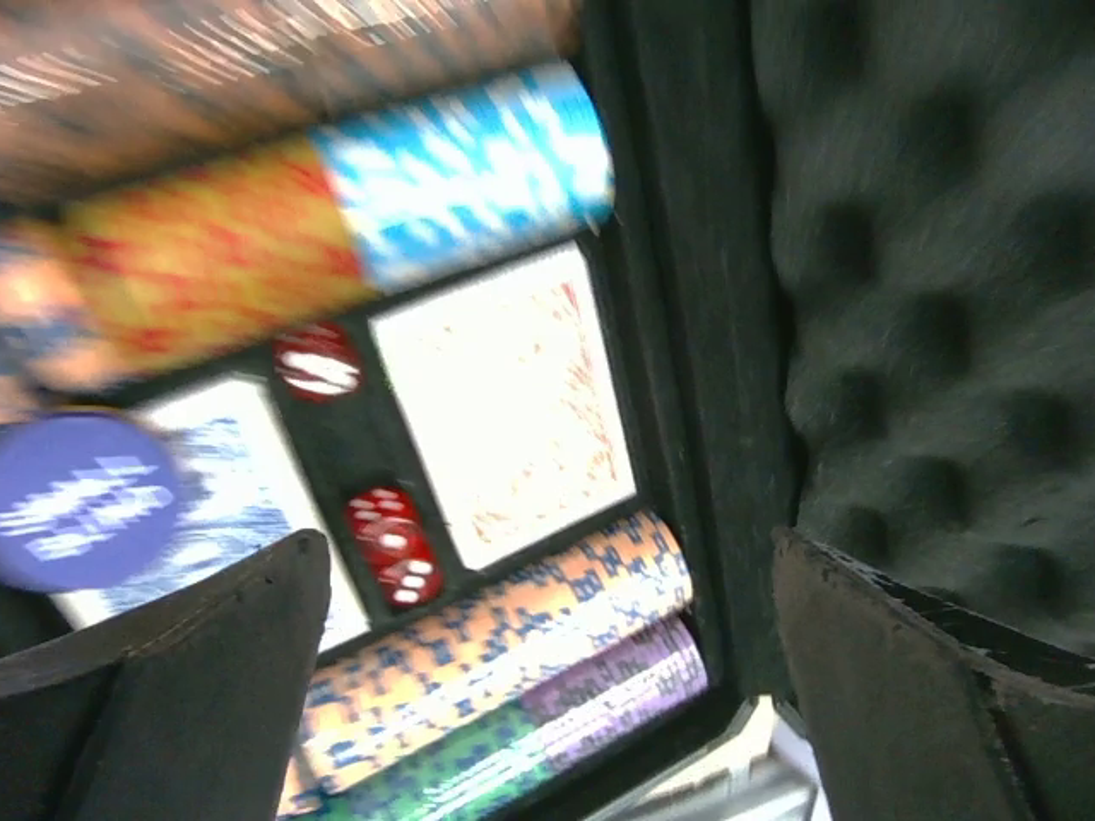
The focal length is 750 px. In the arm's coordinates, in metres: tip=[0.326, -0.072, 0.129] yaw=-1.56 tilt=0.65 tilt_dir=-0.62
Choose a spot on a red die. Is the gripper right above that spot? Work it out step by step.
Red die: at (387, 529)
Spot straight below the gripper: (432, 428)
Error right in the image ≈ -0.014 m
Error up in the image ≈ -0.033 m
Image right, in the arm's axes = (cos(yaw), sin(yaw)) = (cos(-1.56), sin(-1.56)) = (0.011, -1.000)
Image up, in the arm's axes = (-sin(yaw), cos(yaw)) = (1.000, 0.011)
Move = error right × image right + error up × image up = -0.014 × (0.011, -1.000) + (-0.033) × (1.000, 0.011) = (-0.033, 0.014) m
Target = tip + move = (0.326, -0.072) + (-0.033, 0.014) = (0.293, -0.058) m
Length of the move = √((-0.033)² + 0.014²) = 0.036 m
Lined up (within 0.02 m)? 0.036 ≥ 0.02, so no
